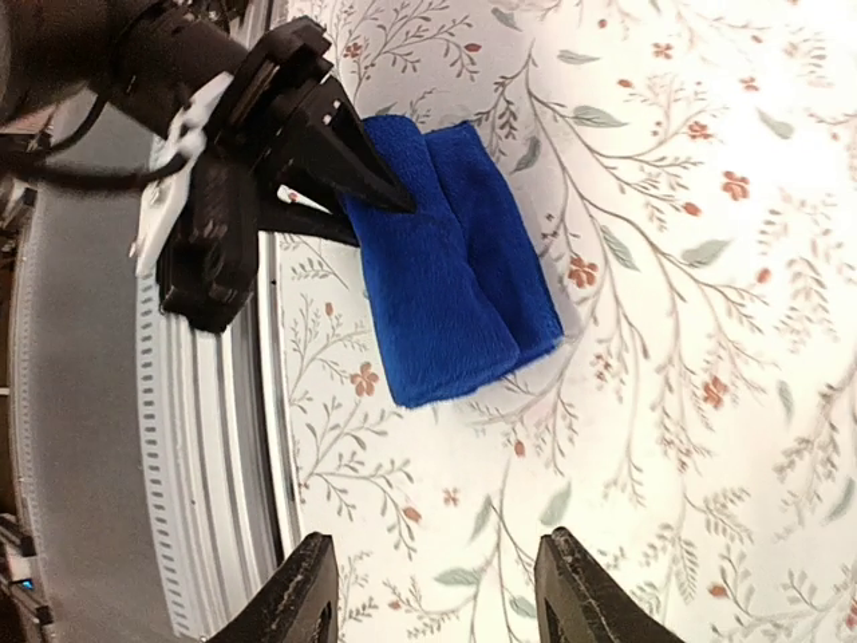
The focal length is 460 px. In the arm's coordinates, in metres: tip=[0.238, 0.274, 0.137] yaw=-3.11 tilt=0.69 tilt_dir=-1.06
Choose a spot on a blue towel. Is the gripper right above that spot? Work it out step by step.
Blue towel: pixel (459, 320)
Going straight down, the gripper lands at: (532, 460)
Error right in the picture: about -0.019 m
Error up in the picture: about 0.065 m
Picture right, in the arm's axes = (cos(yaw), sin(yaw)) = (cos(-3.11), sin(-3.11)) = (-1.000, -0.032)
Picture up, in the arm's axes = (-sin(yaw), cos(yaw)) = (0.032, -1.000)
Move = error right * picture right + error up * picture up = -0.019 * (-1.000, -0.032) + 0.065 * (0.032, -1.000) = (0.021, -0.064) m
New position = tip + move = (0.238, 0.274) + (0.021, -0.064) = (0.259, 0.210) m
Distance to move = sqrt(0.021^2 + (-0.064)^2) = 0.067 m
Lined up (within 0.02 m)? 0.067 >= 0.02, so no
